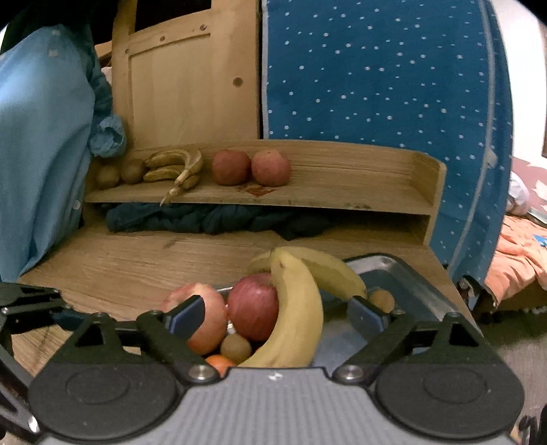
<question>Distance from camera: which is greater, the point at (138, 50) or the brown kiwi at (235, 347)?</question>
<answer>The point at (138, 50)</answer>
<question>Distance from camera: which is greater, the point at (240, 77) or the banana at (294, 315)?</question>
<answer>The point at (240, 77)</answer>
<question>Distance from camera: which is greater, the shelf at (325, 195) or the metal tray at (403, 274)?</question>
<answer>The shelf</answer>
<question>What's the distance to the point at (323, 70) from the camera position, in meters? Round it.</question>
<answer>Around 0.36 meters</answer>
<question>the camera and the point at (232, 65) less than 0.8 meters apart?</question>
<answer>Yes</answer>
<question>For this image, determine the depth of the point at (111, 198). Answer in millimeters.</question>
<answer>Around 413 millimeters</answer>
